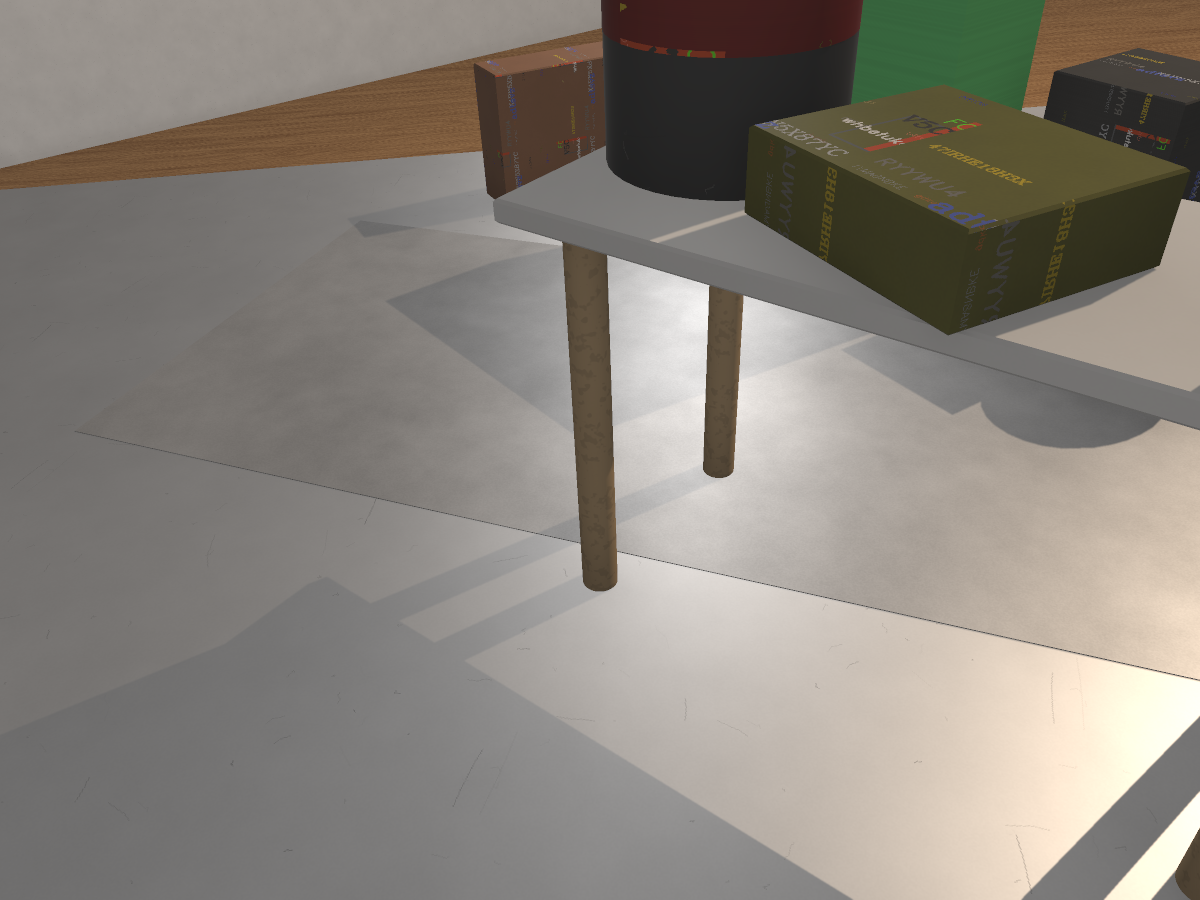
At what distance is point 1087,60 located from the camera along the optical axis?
3.03 meters

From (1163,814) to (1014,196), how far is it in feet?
0.63

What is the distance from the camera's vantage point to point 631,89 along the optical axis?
0.926ft

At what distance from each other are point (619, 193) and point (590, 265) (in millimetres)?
24

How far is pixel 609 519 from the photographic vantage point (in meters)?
0.35

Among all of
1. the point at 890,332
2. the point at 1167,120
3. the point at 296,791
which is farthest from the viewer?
the point at 1167,120

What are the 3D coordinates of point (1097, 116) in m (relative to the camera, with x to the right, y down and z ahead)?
(0.239, -0.160, 0.473)

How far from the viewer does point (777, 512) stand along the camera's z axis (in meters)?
0.41

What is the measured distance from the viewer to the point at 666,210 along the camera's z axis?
283 mm

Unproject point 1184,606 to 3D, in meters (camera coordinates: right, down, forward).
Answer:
(0.211, 0.056, 0.355)

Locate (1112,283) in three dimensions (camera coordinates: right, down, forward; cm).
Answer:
(12.4, -4.0, 23.7)

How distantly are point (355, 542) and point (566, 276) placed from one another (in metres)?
0.16

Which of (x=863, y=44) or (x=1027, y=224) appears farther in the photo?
(x=863, y=44)

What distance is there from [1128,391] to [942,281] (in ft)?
0.14

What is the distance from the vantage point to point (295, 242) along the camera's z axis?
641 millimetres

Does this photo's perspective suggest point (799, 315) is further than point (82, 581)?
Yes

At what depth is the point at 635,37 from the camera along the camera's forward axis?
27.2 centimetres

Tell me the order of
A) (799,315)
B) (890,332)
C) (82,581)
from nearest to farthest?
(890,332) < (82,581) < (799,315)

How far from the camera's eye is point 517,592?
0.37 m

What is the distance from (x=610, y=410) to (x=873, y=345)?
23.2 cm

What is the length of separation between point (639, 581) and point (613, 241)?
0.15m

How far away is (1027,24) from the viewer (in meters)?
0.48
